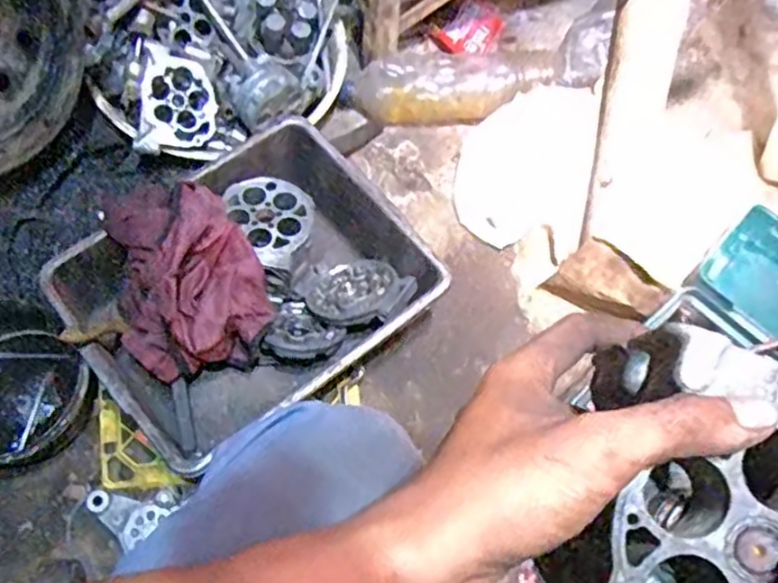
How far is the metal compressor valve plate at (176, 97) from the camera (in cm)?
90.2
